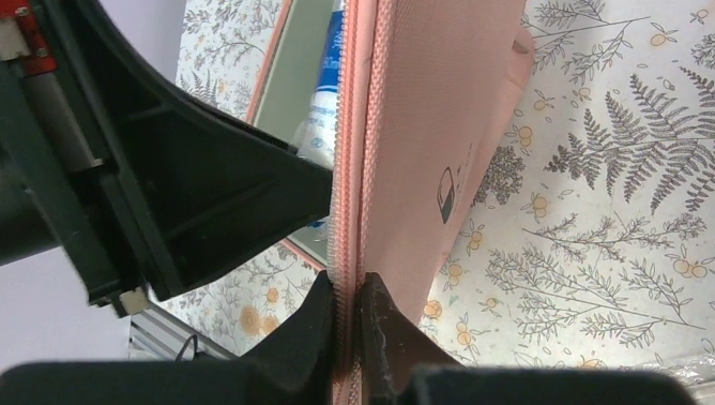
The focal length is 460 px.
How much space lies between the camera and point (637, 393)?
32 millimetres

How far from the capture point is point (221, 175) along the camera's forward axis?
0.541 feet

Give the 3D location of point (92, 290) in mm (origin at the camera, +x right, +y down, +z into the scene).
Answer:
(-81, 27, 138)

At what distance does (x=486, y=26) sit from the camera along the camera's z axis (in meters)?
0.200

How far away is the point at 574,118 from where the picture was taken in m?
0.364

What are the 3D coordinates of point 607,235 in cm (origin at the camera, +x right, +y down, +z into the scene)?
(18.6, 2.5, 34.4)

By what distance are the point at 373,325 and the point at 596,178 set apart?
12.28 inches

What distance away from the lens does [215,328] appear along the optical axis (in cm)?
63.1

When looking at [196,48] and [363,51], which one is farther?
[196,48]

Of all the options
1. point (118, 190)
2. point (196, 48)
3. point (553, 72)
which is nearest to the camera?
point (118, 190)

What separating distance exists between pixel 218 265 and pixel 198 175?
1.37 inches

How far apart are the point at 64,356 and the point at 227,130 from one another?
734 millimetres

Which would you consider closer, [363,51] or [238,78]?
[363,51]

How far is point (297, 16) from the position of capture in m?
0.458

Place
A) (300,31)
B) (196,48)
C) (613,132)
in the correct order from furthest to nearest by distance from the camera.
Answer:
(196,48), (300,31), (613,132)

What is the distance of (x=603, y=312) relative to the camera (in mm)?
342

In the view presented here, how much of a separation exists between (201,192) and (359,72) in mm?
78

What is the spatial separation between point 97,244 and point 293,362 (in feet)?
0.293

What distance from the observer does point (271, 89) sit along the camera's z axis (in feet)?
1.547

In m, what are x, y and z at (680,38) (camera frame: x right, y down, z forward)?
(0.223, -0.114, 0.325)

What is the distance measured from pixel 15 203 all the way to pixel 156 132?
4.6 cm

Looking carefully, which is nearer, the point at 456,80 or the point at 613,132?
the point at 456,80

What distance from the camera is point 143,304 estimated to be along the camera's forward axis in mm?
145
